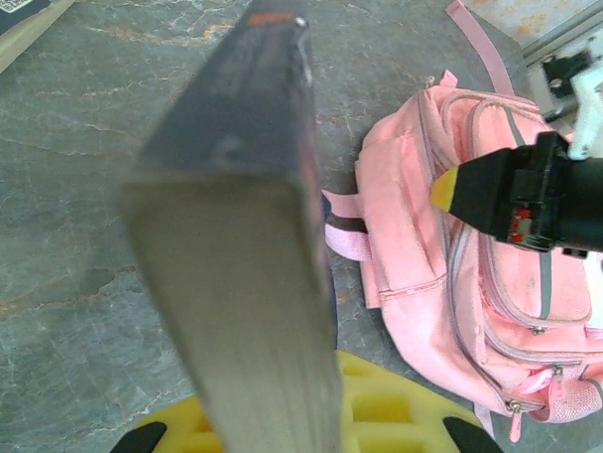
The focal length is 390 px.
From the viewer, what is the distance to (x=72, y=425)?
210mm

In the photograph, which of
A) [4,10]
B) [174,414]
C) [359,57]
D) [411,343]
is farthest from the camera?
[359,57]

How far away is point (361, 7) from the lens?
0.489 m

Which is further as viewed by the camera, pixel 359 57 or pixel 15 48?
pixel 359 57

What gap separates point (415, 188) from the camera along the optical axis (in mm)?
328

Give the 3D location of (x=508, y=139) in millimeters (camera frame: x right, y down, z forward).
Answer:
(195, -82, 367)

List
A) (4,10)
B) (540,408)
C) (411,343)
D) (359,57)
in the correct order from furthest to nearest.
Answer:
(359,57)
(540,408)
(411,343)
(4,10)

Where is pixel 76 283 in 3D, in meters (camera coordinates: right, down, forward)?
(-0.134, 0.034, 0.230)

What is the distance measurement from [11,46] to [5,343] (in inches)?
6.98

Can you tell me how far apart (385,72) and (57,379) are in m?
0.449

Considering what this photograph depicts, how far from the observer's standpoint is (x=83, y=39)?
27.6 centimetres

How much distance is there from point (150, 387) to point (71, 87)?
204 millimetres

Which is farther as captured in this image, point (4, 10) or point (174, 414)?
point (4, 10)

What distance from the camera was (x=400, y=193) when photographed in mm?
323

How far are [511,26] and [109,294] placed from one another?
32.68 inches

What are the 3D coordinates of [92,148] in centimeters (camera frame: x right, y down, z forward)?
(-13.9, -5.2, 25.8)

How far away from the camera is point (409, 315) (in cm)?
32.1

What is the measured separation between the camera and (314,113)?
0.384m

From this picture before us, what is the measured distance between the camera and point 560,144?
0.224 m

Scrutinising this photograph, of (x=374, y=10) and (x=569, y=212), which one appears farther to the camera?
(x=374, y=10)

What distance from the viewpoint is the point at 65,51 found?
26.6cm

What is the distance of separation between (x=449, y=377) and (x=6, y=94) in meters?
0.393

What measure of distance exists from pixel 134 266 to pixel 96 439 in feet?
0.327
